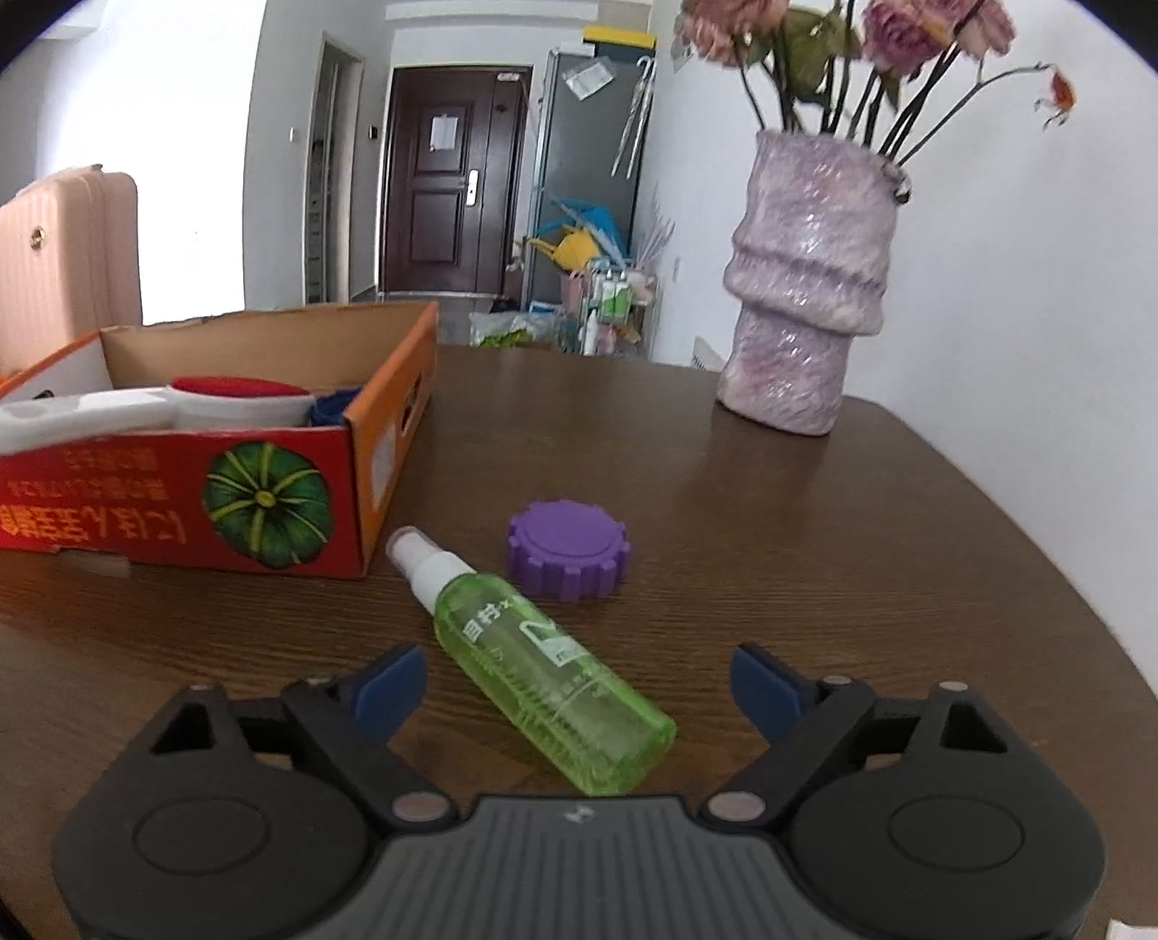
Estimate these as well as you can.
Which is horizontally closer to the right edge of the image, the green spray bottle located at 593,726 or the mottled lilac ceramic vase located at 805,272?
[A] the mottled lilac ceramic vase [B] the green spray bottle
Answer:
[A]
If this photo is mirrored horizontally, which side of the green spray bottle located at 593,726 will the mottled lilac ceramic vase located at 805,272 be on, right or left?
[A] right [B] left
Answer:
[B]
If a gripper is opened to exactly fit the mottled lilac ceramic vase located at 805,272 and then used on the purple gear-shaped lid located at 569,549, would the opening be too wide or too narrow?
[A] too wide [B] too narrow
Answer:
[A]
